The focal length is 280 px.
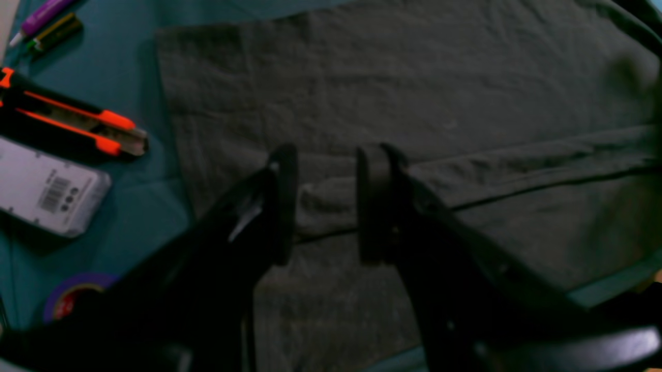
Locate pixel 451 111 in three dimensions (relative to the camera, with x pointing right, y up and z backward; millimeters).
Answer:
(105, 71, -255)

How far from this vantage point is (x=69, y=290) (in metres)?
0.180

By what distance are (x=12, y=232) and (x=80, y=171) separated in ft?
0.220

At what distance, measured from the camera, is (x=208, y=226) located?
0.073m

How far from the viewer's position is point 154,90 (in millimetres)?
233

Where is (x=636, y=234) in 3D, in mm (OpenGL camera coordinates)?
(268, -40, -246)

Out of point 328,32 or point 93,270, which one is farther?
point 328,32

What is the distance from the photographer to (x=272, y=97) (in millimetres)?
240

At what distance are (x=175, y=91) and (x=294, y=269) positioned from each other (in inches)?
6.95

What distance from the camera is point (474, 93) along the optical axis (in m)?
0.262

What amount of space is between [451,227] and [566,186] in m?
0.252

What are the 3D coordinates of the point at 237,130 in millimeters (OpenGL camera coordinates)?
(-81, 48, -230)

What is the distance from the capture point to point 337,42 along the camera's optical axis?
0.847 ft

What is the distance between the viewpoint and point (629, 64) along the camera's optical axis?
0.960 ft

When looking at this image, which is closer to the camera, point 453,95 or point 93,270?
point 93,270

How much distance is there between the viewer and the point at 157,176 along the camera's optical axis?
8.53 inches

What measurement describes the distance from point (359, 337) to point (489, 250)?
164mm

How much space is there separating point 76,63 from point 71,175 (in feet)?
0.355

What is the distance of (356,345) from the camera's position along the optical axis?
19.8cm

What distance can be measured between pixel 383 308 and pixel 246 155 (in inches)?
6.20
